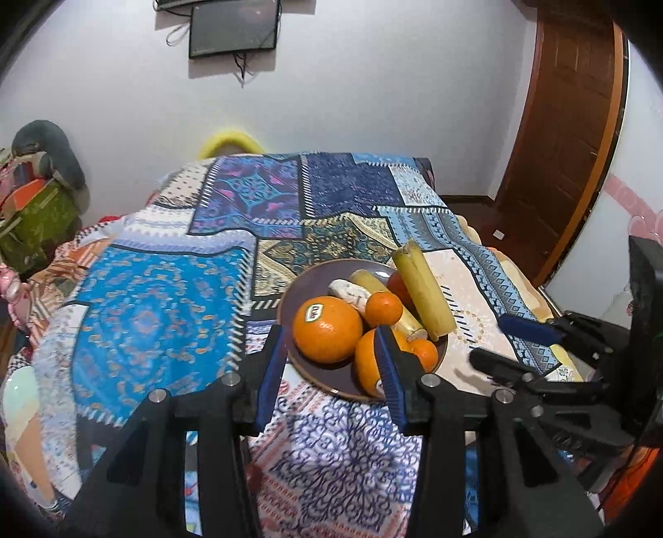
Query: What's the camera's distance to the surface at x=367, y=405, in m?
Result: Around 0.216 metres.
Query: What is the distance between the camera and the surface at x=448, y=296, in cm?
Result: Around 33.3 centimetres.
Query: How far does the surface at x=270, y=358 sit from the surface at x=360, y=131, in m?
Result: Around 1.423 metres.
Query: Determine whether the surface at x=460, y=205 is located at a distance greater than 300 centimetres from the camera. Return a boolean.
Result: False
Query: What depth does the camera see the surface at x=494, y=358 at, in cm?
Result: Around 13.3 centimetres.
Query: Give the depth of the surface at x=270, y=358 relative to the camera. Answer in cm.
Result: Around 9.1 centimetres.
